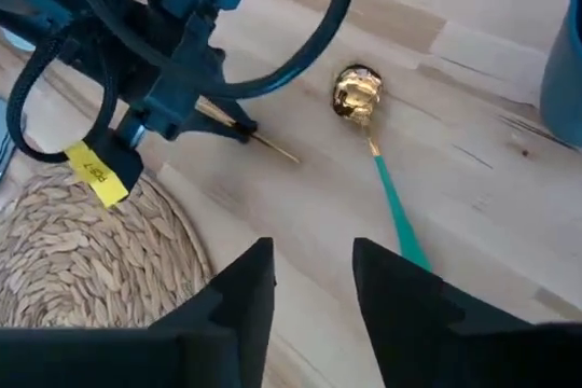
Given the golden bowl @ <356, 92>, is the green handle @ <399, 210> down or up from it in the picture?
down
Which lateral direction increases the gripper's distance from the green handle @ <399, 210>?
left
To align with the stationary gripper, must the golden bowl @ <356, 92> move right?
No
